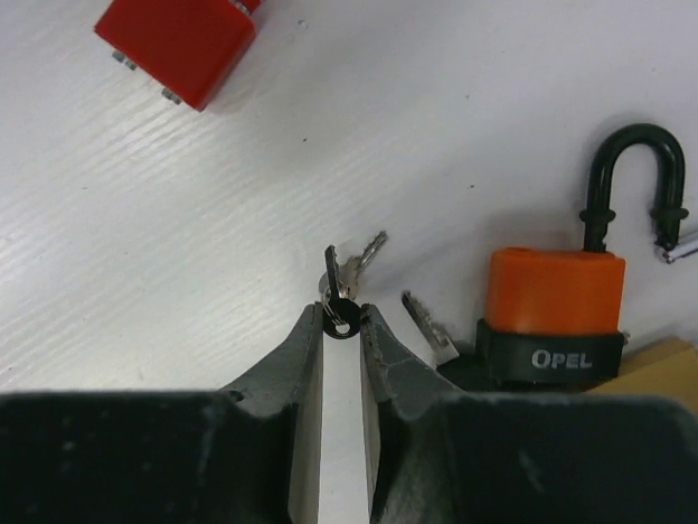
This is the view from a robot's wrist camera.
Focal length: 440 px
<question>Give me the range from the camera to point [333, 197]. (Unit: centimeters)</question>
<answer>15.1 centimeters</answer>
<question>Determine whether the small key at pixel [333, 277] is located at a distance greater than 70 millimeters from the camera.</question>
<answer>yep</answer>
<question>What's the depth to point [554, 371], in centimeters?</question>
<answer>14.0 centimeters</answer>
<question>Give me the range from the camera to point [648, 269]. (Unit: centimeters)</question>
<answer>15.5 centimeters</answer>
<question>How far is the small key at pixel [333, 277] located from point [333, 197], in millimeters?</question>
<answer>28 millimeters</answer>
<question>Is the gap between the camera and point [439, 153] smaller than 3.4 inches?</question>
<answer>nope</answer>
